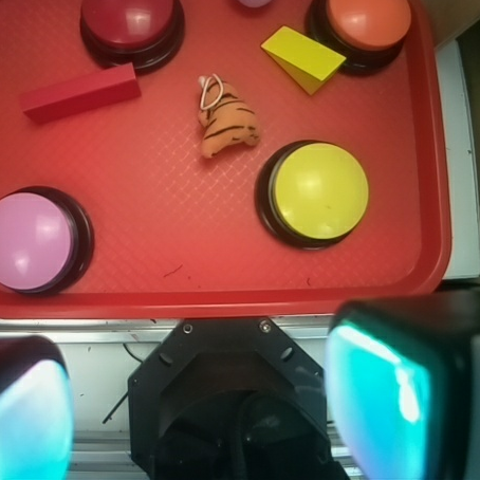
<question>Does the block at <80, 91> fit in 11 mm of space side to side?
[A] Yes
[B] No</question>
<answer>B</answer>
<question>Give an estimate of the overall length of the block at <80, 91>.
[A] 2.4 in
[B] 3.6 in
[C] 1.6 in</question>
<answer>B</answer>
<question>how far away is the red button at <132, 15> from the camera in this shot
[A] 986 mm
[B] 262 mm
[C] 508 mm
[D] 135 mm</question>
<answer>B</answer>
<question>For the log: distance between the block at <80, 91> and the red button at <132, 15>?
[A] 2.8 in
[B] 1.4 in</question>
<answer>A</answer>
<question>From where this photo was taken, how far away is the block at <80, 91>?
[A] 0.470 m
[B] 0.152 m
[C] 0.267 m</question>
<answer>C</answer>
